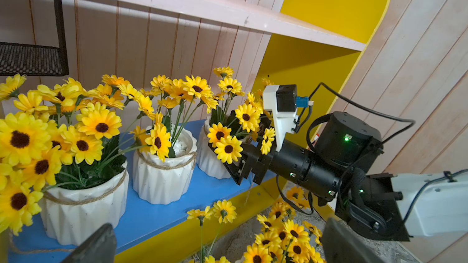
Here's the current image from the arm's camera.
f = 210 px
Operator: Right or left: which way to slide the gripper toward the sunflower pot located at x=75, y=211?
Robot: left
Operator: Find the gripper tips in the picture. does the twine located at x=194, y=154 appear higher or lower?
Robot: Higher
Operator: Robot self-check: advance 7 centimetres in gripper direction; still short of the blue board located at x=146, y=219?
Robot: Yes
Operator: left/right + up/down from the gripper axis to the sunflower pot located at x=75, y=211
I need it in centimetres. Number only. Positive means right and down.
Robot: [-14.3, 9.1]
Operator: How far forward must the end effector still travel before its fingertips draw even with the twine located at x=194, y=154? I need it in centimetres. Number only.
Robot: 18.0
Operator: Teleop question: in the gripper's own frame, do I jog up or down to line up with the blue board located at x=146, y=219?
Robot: down
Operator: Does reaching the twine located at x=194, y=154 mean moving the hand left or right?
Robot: left
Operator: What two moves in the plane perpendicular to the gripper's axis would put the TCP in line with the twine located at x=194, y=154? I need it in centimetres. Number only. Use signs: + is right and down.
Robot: [-3.6, 10.1]
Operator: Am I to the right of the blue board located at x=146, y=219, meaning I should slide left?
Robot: Yes
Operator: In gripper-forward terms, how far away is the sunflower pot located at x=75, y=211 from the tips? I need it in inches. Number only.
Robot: 3.2
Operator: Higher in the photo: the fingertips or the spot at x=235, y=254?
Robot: The fingertips
